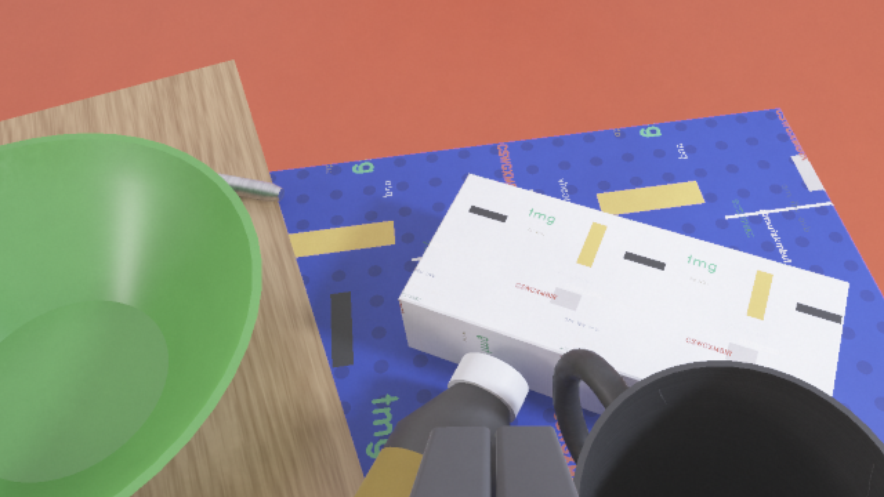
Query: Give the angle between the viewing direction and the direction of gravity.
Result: around 37°
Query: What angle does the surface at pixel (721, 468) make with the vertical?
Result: around 3°
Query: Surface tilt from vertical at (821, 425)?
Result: around 0°
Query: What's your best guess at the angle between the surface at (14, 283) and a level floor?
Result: around 44°
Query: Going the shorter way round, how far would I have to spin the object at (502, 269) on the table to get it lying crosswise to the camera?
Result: around 24°
